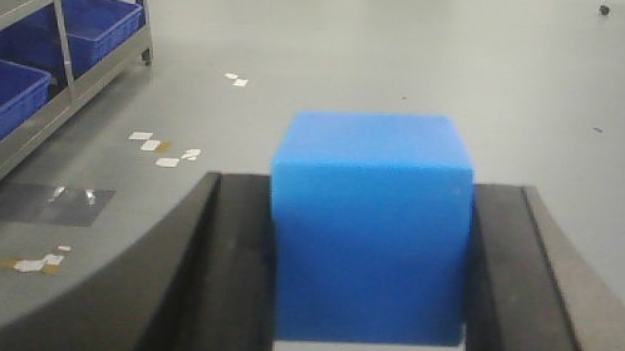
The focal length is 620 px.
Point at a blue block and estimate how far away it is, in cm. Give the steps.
Pixel: (374, 187)
Opposite edges: (366, 341), (374, 114)
Apparent span = sqrt((374 - 366)^2 + (341 - 114)^2) = 227 px
Actual span: about 4.1 cm
Depth = focal length * actual span / apparent span = 620 * 4.1 / 227 = 11.2 cm
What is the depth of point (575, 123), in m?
2.25
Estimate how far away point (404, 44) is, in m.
2.91
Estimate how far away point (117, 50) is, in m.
2.26
